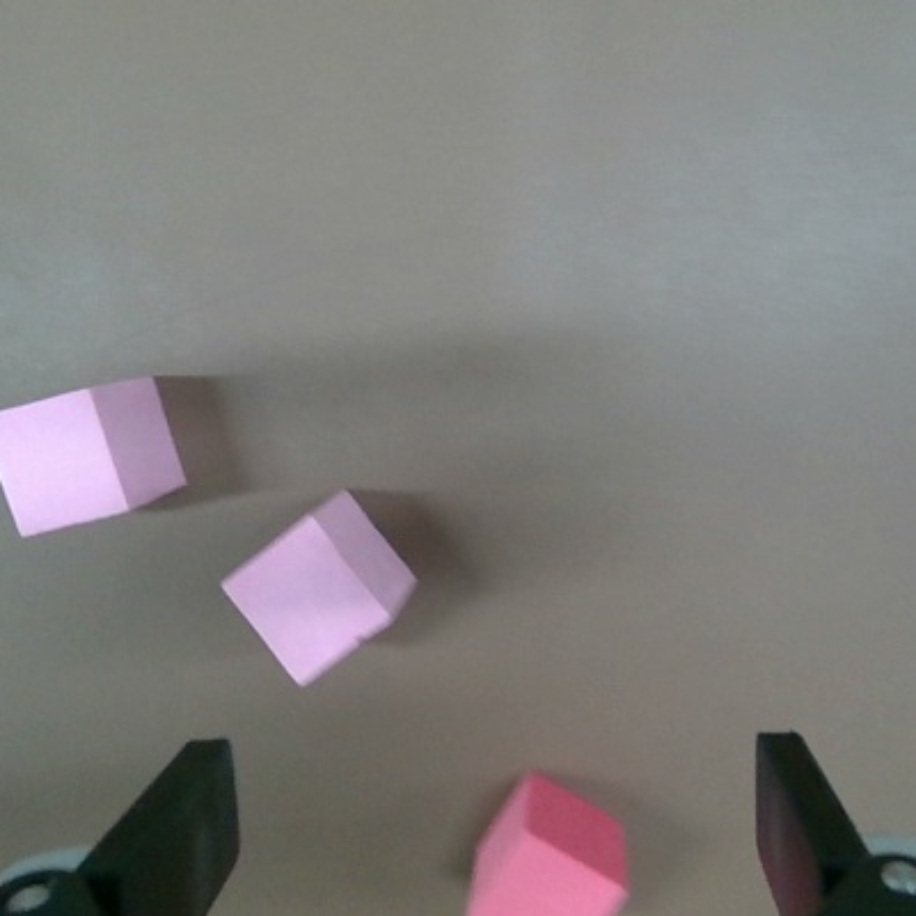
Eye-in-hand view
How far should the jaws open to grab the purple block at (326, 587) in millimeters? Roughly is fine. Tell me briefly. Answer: 76 millimeters or so.
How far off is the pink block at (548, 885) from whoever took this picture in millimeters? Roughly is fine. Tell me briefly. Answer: 441 millimeters or so.
